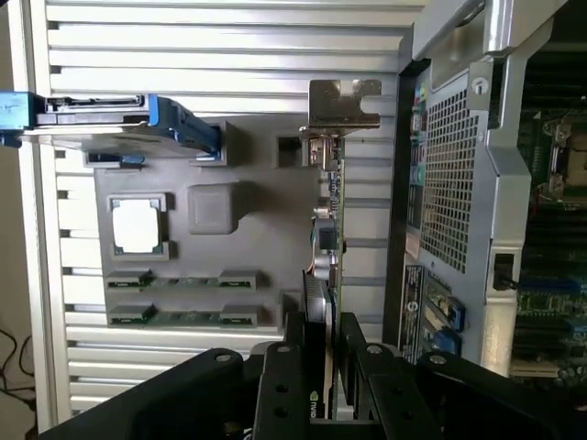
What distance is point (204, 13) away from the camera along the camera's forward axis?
333 millimetres

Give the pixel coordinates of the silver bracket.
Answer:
[344, 103]

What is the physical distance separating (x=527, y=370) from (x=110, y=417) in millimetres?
379

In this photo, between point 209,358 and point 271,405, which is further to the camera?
point 209,358

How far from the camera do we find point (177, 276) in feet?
1.187

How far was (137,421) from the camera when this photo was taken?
7.6 centimetres

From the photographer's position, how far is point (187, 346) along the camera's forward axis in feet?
1.239

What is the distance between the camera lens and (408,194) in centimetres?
32.9

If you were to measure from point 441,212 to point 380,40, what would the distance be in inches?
7.11

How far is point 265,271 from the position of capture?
35.7cm

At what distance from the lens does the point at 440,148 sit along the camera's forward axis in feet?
0.844

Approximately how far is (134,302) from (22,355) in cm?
132.3

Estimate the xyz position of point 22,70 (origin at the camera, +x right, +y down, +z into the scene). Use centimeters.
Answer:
(-26.2, -14.9, 34.6)

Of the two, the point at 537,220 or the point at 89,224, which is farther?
the point at 89,224

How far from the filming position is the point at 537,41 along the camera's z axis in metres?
0.182

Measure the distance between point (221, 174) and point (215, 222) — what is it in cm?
14.6

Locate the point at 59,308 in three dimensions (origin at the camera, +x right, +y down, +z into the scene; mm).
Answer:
(-246, 89, 376)

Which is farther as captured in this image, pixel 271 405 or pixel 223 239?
pixel 223 239
